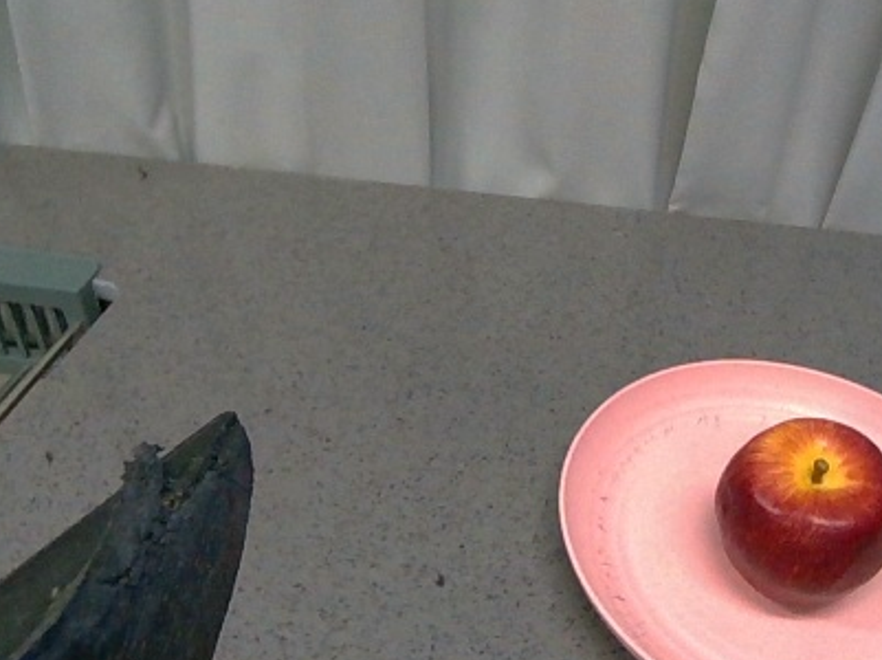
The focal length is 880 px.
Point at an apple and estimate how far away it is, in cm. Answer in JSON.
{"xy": [808, 511], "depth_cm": 37.3}
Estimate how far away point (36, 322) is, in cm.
62.3
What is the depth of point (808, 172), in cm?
70.6
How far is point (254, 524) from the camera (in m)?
0.44
